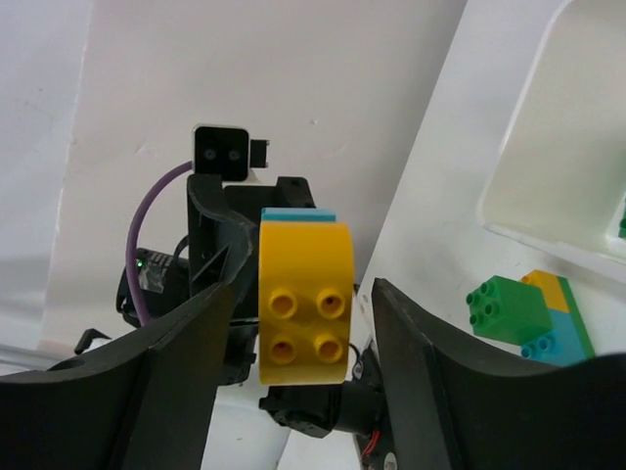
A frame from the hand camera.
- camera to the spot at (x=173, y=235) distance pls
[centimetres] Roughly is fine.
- 71 centimetres
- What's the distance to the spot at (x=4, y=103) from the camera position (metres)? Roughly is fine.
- 0.66 metres
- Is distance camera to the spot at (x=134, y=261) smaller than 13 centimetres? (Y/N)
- N
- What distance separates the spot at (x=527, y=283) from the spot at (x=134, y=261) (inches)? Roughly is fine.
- 12 inches
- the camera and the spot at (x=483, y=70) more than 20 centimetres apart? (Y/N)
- Y
